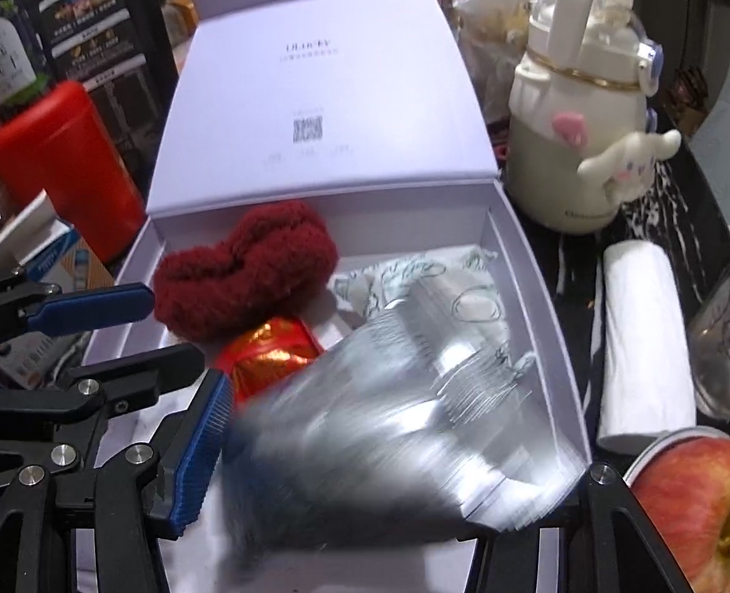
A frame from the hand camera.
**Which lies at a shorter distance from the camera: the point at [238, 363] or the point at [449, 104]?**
point at [238, 363]

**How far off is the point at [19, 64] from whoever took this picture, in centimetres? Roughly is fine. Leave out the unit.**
15

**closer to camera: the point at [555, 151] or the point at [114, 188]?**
point at [555, 151]

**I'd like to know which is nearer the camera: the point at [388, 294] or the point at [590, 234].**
point at [388, 294]

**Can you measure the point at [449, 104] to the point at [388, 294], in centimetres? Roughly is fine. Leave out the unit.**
14

